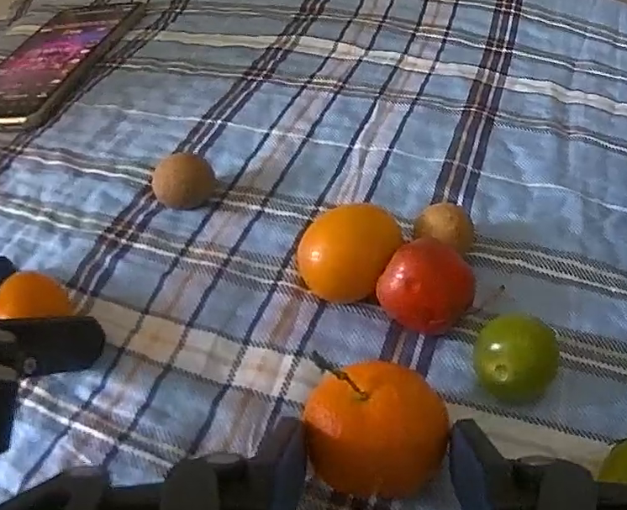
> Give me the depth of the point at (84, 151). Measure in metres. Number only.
0.302
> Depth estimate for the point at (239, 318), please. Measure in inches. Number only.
8.5
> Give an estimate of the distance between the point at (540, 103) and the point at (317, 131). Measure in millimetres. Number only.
120
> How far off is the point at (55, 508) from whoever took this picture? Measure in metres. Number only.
0.077
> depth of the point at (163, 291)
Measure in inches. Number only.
9.0
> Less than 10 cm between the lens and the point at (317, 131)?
no
